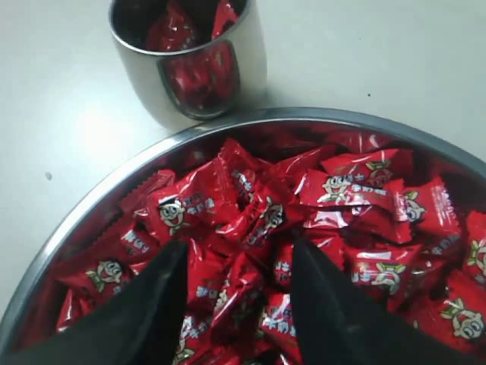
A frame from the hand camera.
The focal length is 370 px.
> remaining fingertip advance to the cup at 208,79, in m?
Looks like 0.073 metres.
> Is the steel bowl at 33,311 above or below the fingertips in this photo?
The steel bowl at 33,311 appears below the fingertips in the photo.
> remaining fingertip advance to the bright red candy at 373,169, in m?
Looks like 0.055 metres.
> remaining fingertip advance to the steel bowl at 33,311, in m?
Looks like 0.027 metres.
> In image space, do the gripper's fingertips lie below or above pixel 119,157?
The gripper's fingertips appear below pixel 119,157 in the shot.
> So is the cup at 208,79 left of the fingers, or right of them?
That's left.
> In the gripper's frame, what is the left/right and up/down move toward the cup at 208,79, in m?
Shift 0.014 metres left and 0.049 metres up.
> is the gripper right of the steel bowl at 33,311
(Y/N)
Y.
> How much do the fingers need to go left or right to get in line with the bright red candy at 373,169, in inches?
Estimate: 2.4 inches right.
